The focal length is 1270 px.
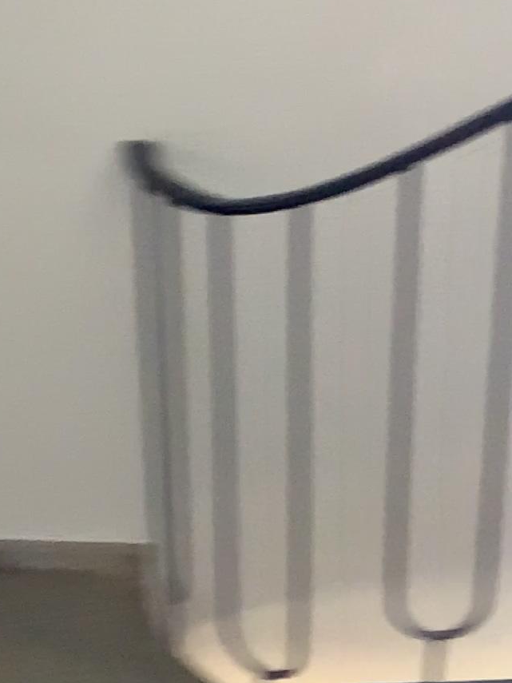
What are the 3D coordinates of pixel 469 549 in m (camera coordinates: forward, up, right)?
(2.45, -0.39, 0.40)

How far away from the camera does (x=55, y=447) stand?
2423 mm

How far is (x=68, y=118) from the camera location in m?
2.13

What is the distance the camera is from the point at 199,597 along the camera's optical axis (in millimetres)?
2567

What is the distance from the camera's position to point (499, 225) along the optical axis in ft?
7.17

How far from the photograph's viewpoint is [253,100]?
2.10 metres

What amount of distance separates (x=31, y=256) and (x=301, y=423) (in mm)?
582

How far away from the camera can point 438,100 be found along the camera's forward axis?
6.85 ft

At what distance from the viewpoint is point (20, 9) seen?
2045 mm

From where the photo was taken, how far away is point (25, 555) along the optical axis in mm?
2537

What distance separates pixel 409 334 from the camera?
2277 mm

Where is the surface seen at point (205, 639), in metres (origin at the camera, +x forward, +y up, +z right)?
(2.61, -0.59, -0.10)

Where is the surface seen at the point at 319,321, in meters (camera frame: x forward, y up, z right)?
(2.29, 0.04, 0.11)
